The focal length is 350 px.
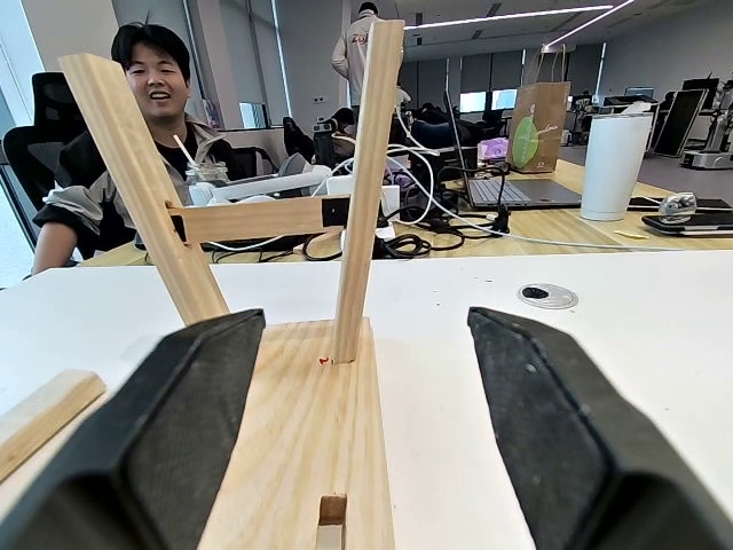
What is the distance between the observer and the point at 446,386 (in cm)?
26.0

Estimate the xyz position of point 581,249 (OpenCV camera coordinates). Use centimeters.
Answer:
(31.4, -6.8, 50.9)

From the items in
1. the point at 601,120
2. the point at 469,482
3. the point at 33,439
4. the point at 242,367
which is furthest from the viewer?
the point at 601,120

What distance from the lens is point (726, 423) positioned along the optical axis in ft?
0.69

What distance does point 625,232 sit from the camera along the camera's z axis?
1.833 ft

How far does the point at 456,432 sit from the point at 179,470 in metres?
0.19

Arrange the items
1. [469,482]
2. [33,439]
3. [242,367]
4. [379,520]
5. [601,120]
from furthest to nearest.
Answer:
[601,120]
[33,439]
[469,482]
[379,520]
[242,367]

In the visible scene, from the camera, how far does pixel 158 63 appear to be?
2.977ft

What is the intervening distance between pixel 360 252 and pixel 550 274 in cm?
29.6

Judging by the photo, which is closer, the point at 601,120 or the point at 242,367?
the point at 242,367

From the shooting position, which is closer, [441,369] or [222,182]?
[441,369]

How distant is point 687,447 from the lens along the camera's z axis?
0.20 m

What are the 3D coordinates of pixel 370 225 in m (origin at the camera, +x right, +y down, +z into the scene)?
(0.003, -0.046, 0.225)

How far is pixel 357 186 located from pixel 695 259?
46.5 centimetres

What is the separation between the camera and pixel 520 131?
1.18 m

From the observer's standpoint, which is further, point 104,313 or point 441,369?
point 104,313

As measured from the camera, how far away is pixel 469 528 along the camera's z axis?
0.17 meters

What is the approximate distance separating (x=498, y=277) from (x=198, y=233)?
335mm

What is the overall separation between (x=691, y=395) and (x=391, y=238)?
401 mm

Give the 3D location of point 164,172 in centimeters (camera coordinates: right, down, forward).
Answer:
(-13.9, -8.5, 24.1)

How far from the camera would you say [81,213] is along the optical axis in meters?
0.94

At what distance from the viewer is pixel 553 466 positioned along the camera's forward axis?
62 mm

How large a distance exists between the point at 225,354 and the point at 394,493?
0.497 feet
